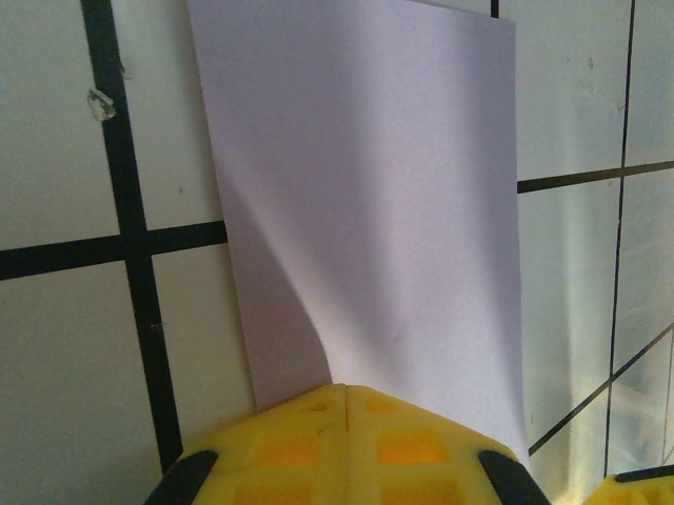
depth reading for the spot at (79, 473):
6.4 cm
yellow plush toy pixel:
no yellow plush toy in view
can see the paper:
true
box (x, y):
no box visible
